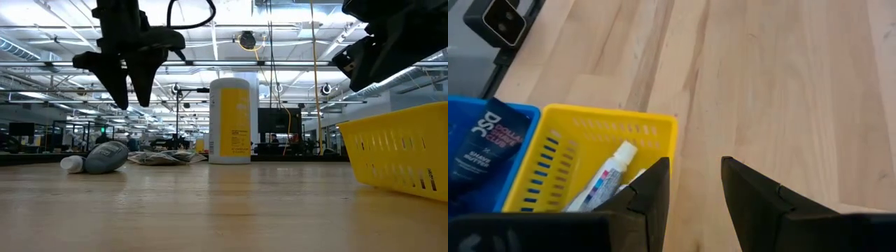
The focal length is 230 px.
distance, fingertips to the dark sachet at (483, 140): 18.7 cm
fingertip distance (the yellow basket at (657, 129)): 8.0 cm
